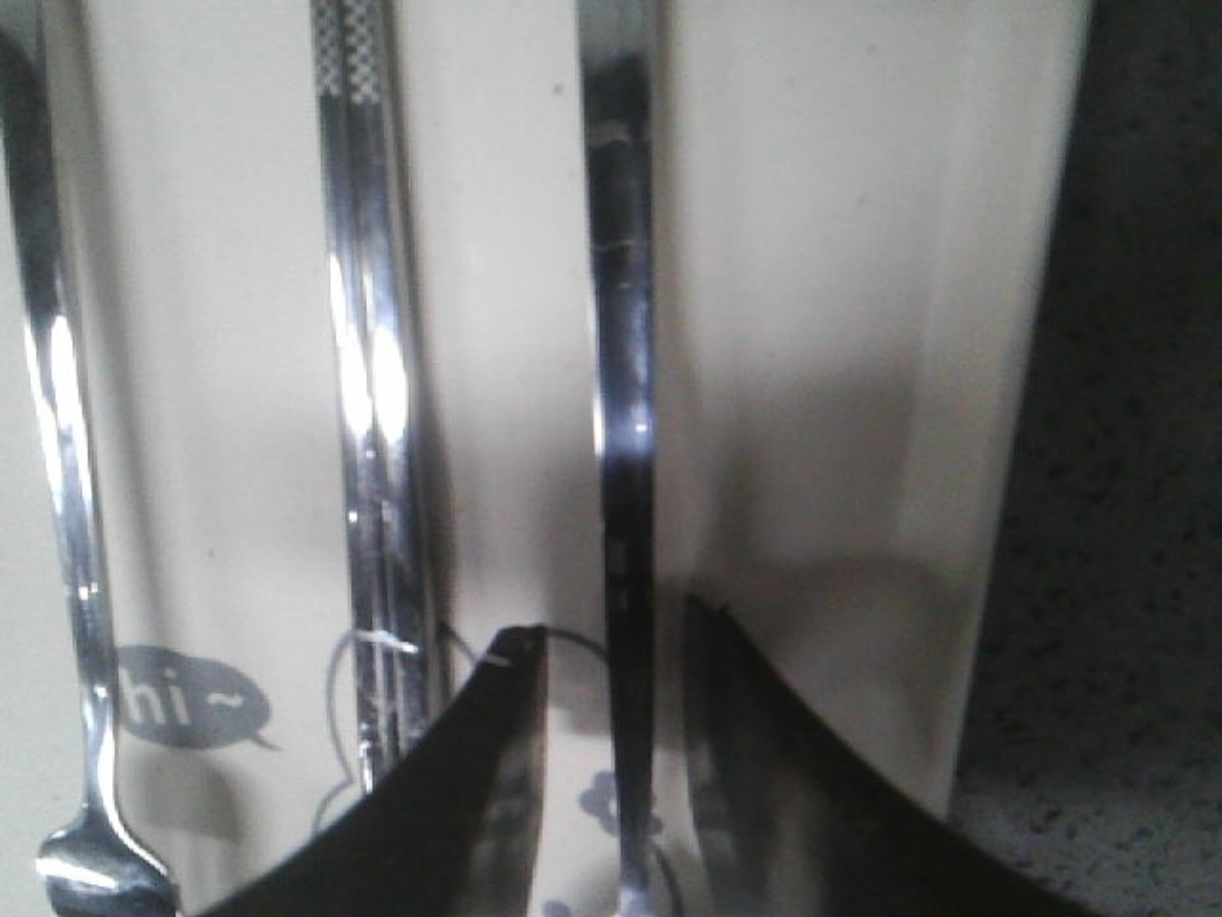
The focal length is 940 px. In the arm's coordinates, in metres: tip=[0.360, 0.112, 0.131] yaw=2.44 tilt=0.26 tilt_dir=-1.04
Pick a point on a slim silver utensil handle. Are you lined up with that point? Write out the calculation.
Slim silver utensil handle: at (354, 58)
Going straight down, the gripper lands at: (647, 651)
Gap right in the picture ≈ -0.034 m
Gap up in the picture ≈ 0.076 m
Picture right, in the arm's axes = (cos(yaw), sin(yaw)) = (cos(2.44), sin(2.44)) = (-0.764, 0.645)
Picture up, in the arm's axes = (-sin(yaw), cos(yaw)) = (-0.645, -0.764)
Move = gap right · picture right + gap up · picture up = -0.034 · (-0.764, 0.645) + 0.076 · (-0.645, -0.764) = (-0.023, -0.080) m
New position = tip + move = (0.360, 0.112) + (-0.023, -0.080) = (0.337, 0.032) m
Length of the move = √((-0.023)² + (-0.080)²) = 0.083 m
Lined up (within 0.02 m)? 0.083 ≥ 0.02, so no
